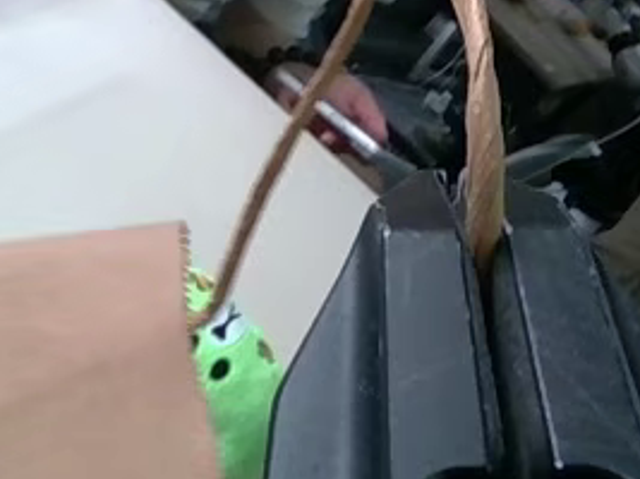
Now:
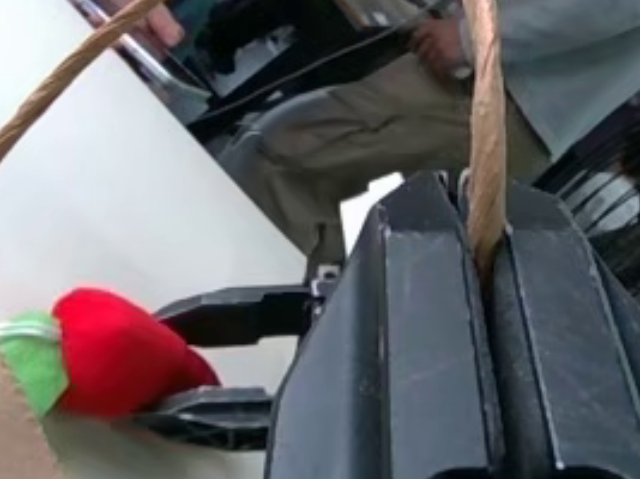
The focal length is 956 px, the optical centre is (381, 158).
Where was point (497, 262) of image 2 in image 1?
on the gripper
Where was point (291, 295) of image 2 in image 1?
hidden
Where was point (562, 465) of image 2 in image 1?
on the gripper
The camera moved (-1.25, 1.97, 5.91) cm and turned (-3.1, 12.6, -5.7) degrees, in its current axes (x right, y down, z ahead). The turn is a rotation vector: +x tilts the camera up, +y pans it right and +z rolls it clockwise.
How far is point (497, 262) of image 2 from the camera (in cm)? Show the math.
Match in image 1: it moves with the camera, so can't triangulate
Estimated depth ≈ 7.6 cm
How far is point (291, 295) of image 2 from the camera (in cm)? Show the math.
Match in image 1: hidden, so can't triangulate
Estimated depth ≈ 39.5 cm
